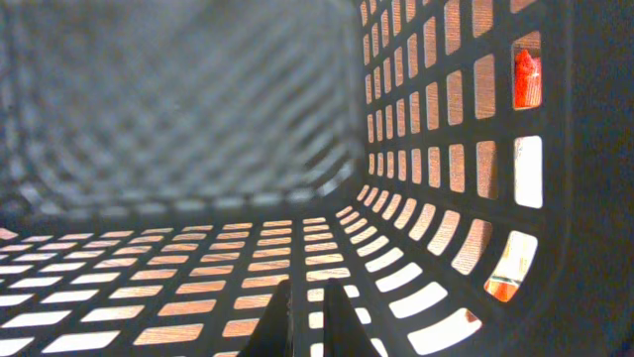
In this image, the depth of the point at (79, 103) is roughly 30 cm.
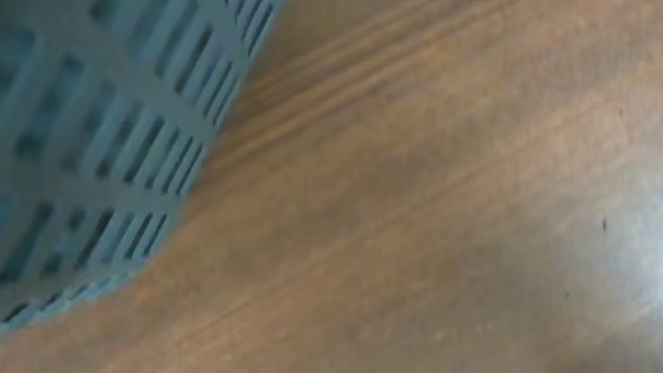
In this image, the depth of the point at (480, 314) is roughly 31 cm.
